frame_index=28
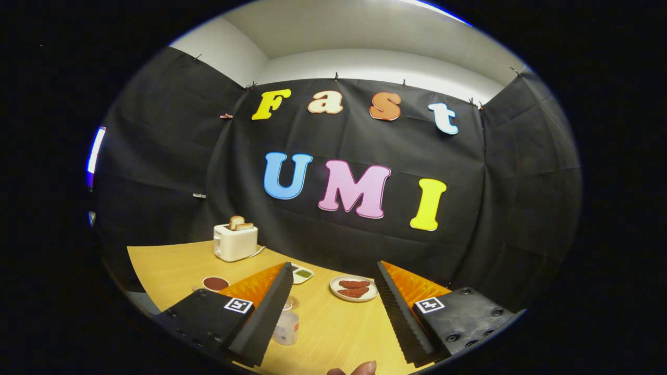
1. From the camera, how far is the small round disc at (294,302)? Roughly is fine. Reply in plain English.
Its depth is about 39cm.
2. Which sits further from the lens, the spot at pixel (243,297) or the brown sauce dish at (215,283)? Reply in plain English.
The brown sauce dish at (215,283) is the farther one.
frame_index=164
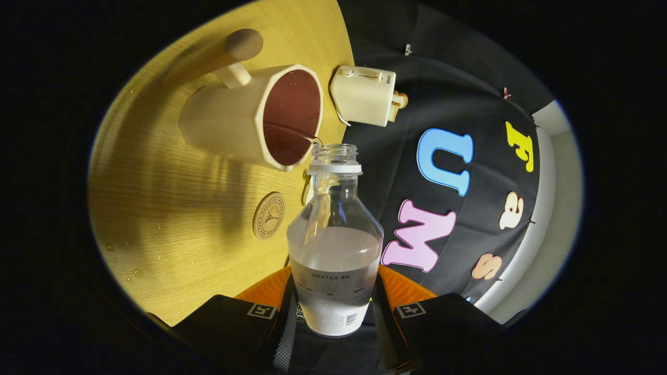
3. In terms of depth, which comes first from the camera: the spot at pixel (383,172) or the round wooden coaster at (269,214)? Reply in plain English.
The nearer one is the round wooden coaster at (269,214).
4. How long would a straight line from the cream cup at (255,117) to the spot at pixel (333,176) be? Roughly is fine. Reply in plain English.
I'd say 5cm.
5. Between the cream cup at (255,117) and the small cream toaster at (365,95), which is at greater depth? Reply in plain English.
It's the small cream toaster.
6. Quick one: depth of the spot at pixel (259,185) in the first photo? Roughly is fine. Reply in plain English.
Approximately 96cm.
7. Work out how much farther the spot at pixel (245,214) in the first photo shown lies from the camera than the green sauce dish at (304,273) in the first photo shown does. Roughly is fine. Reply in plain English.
Just about 37cm.
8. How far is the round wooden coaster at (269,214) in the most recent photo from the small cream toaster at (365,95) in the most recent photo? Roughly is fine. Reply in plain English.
35cm
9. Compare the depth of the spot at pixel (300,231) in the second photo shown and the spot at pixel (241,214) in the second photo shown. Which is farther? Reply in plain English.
It's the spot at pixel (241,214) in the second photo shown.
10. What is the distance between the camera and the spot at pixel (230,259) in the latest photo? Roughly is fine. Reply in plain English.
18cm or so.
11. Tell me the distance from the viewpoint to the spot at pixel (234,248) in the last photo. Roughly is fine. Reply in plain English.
The camera is 19cm from the spot at pixel (234,248) in the last photo.
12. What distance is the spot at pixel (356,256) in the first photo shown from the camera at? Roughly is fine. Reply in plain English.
About 80cm.
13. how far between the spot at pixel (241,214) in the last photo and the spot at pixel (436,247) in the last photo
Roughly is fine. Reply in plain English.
My estimate is 78cm.
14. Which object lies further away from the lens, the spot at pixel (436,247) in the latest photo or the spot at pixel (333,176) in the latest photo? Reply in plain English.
Probably the spot at pixel (436,247) in the latest photo.
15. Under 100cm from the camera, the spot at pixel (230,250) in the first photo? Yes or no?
Yes
